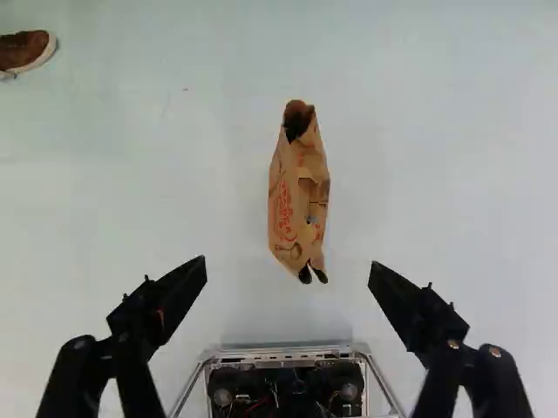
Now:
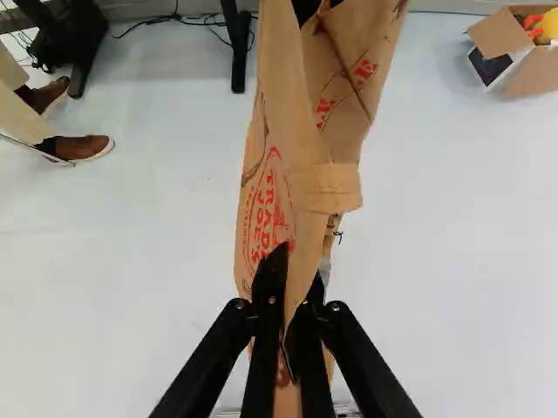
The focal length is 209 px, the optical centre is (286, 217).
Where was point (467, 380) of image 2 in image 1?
[475, 325]
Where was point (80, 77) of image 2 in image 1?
out of view
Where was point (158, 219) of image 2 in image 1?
[127, 147]
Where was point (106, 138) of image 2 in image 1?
[45, 34]
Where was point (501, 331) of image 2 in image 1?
[522, 280]
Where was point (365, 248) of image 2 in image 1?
[386, 186]
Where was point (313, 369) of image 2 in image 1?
on the gripper
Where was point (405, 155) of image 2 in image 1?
[455, 59]
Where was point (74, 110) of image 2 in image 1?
out of view
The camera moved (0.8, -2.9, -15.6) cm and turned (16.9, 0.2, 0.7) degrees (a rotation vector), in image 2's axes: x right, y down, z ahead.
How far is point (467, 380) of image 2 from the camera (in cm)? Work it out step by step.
Same point in image 1: (475, 325)
Lens distortion: too large to triangulate
Estimated depth ~ 74.0 cm
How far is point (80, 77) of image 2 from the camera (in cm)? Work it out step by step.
Same point in image 1: out of view, so can't triangulate
Estimated depth ~ 104.3 cm
